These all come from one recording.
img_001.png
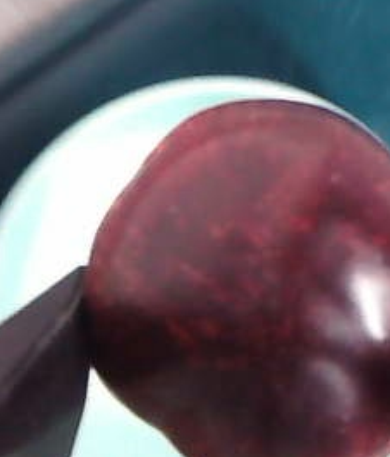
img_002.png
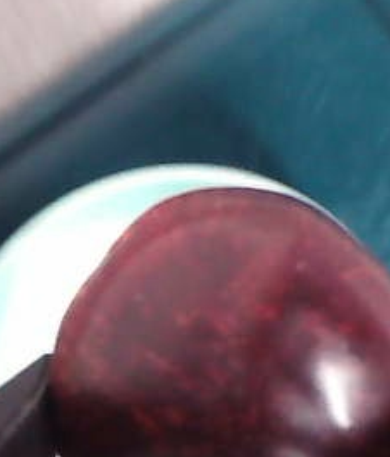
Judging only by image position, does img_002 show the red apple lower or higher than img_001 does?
Lower

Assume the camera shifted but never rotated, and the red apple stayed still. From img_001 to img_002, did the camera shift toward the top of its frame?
Yes

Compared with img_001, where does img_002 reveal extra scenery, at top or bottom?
Top

